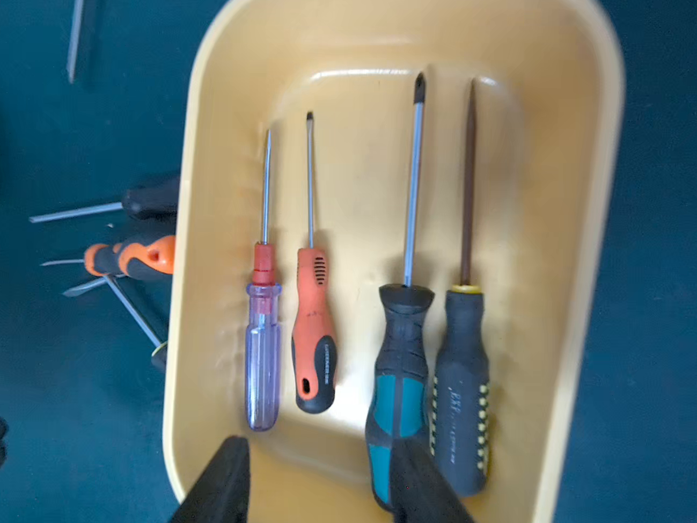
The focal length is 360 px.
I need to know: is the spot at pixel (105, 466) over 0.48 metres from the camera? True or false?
False

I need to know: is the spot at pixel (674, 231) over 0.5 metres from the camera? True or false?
False

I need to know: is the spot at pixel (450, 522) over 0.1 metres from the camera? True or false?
False

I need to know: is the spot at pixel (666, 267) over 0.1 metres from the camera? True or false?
True

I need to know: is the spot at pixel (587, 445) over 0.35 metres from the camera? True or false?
False

